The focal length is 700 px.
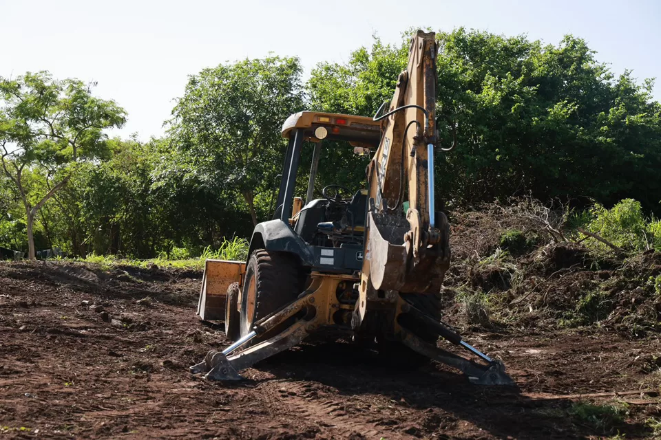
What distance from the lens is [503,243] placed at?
39.3 ft

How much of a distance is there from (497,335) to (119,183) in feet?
74.1

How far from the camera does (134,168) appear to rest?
99.9 ft

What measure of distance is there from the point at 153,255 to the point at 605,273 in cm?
2436

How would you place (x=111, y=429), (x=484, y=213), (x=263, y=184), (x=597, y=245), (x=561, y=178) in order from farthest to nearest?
(x=263, y=184), (x=561, y=178), (x=484, y=213), (x=597, y=245), (x=111, y=429)

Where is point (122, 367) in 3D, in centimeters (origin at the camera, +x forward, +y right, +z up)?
(624, -185, -132)

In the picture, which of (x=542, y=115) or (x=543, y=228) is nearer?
(x=543, y=228)

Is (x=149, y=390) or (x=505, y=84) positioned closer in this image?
(x=149, y=390)

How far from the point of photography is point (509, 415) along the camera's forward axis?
496 centimetres

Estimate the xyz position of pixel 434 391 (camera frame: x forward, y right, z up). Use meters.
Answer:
(5.76, 0.86, -1.41)

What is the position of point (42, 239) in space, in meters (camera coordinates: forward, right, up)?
(35.25, -14.51, -0.99)

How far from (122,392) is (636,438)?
11.8ft

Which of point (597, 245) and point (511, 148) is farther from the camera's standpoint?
point (511, 148)

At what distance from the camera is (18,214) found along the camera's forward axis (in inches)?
1379

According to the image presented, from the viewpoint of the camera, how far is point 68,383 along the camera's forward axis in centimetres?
538

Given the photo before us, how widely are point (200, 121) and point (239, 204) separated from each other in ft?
17.6

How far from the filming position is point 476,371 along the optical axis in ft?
20.2

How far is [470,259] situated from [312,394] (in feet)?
23.7

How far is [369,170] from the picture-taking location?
6.45m

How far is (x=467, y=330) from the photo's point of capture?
9.62 meters

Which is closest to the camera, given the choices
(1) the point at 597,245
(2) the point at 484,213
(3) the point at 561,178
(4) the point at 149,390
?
(4) the point at 149,390

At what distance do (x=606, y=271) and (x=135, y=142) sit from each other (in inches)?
1140

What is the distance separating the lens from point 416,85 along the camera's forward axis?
5688 millimetres
